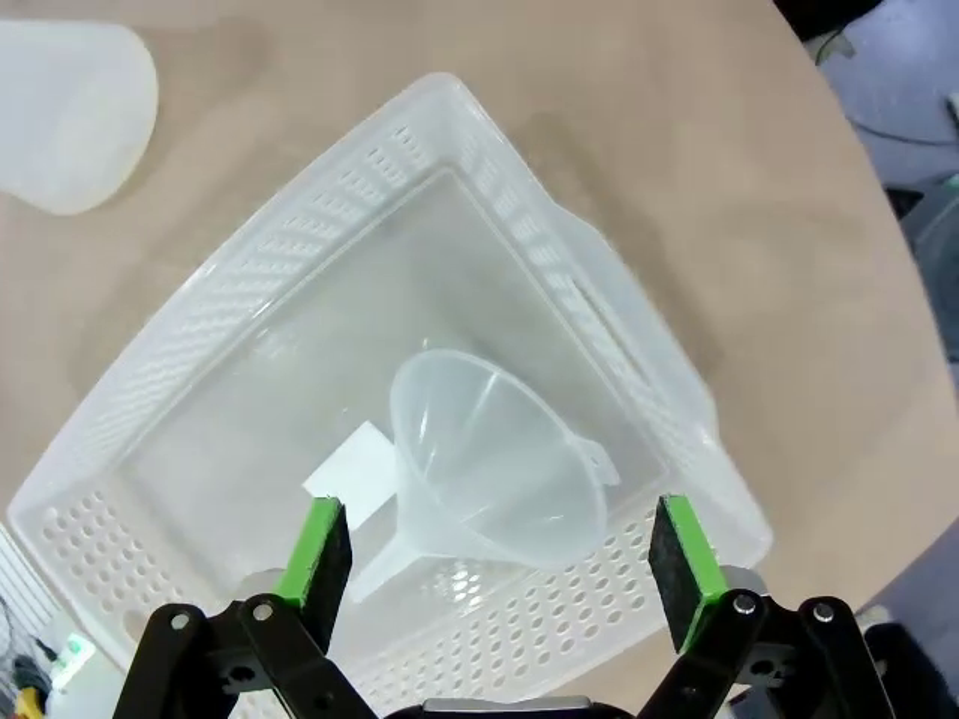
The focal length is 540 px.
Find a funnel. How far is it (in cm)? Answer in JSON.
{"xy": [496, 471], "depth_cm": 26.3}
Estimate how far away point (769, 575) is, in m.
0.279
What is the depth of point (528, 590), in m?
0.265
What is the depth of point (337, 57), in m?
0.223
